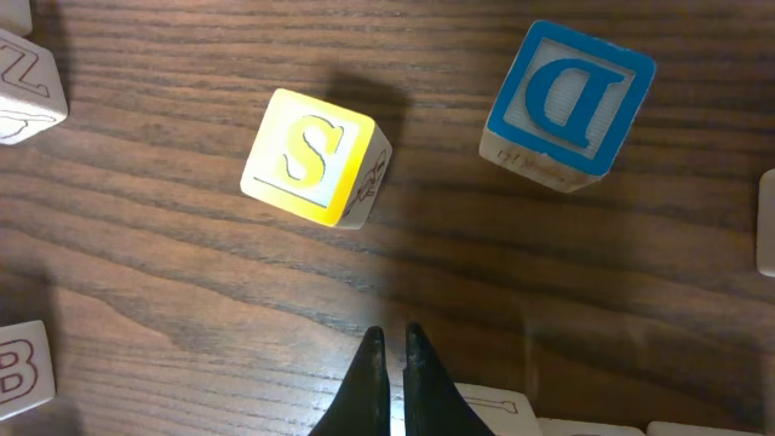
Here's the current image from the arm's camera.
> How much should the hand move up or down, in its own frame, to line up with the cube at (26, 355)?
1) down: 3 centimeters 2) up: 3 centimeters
1
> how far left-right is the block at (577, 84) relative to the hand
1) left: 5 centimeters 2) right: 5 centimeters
2
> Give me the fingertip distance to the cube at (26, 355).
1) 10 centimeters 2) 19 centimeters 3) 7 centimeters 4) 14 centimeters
4
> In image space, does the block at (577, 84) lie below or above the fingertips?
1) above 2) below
1
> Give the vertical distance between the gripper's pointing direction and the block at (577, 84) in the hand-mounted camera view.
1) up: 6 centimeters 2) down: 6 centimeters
1
